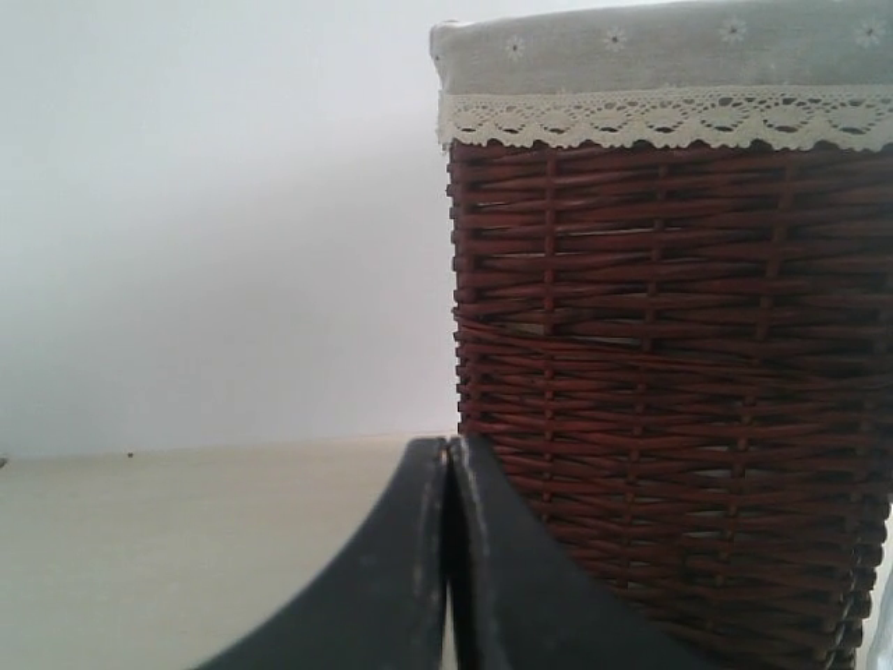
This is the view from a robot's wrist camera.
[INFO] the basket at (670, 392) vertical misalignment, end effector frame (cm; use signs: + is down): 4
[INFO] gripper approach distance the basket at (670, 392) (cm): 11
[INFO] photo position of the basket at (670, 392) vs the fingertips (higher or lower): higher
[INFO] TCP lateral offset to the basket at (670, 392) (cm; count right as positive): 8
